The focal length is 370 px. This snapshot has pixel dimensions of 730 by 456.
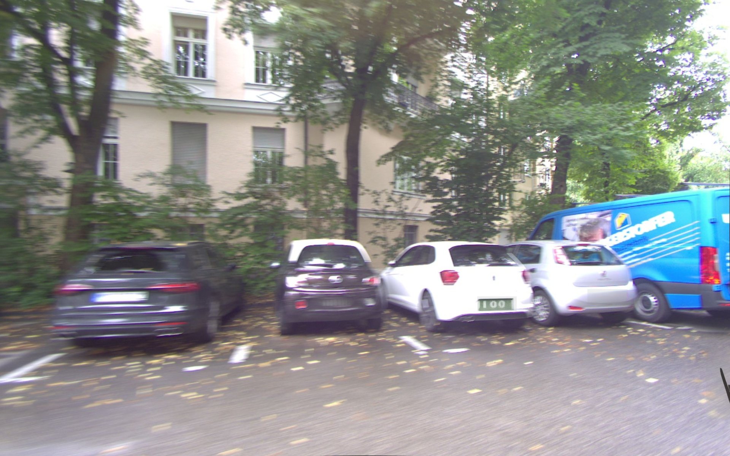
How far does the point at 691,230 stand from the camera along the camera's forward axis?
6.15 metres

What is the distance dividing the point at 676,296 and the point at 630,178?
21.3 metres

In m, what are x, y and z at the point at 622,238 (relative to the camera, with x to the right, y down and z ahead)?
(5.03, 0.15, 7.39)

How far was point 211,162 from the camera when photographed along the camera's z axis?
14829 mm

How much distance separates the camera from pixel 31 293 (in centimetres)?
797

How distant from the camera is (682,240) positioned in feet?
20.6

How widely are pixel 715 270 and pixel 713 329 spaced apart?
0.92 m

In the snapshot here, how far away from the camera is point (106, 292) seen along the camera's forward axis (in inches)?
174

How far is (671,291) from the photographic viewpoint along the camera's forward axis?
6.20 m

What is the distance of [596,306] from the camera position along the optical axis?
6164 mm

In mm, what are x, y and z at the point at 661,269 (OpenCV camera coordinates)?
(5181, 653, 6601)

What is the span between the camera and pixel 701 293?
6.00 metres

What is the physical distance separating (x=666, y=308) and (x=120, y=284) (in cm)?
954

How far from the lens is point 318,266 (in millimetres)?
5635

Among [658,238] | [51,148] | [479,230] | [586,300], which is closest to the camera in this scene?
[586,300]

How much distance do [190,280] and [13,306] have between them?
5868 mm

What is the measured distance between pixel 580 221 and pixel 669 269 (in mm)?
2231

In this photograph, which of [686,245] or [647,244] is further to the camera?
[647,244]

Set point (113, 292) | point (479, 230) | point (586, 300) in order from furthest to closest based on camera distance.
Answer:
point (479, 230)
point (586, 300)
point (113, 292)

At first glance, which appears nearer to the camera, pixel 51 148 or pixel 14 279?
pixel 14 279

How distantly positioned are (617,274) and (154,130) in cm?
1539

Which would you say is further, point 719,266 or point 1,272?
point 1,272

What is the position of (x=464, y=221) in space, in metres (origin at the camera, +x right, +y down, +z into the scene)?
(2.77, -0.25, 10.71)
